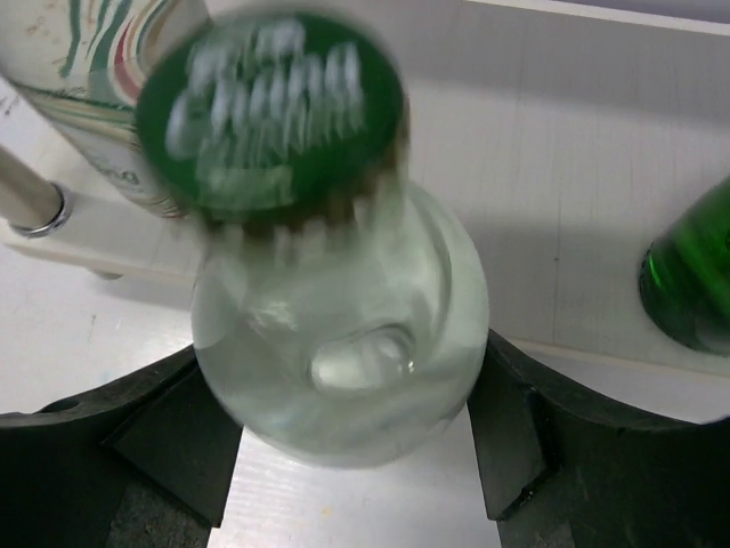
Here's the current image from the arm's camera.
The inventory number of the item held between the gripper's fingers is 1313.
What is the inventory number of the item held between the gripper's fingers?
The inventory number of the held item is 1313.
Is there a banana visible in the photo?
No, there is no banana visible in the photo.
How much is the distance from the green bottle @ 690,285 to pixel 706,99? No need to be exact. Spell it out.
Thirteen centimetres.
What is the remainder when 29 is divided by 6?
Five
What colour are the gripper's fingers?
Black
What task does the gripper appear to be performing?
Grasping a capped bottle
